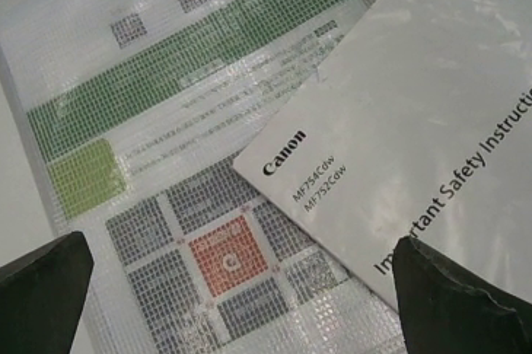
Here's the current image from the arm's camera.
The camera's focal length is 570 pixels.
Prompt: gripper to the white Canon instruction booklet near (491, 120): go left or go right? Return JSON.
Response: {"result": "right"}

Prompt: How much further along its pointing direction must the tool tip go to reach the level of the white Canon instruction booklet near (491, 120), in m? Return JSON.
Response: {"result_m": 0.127}

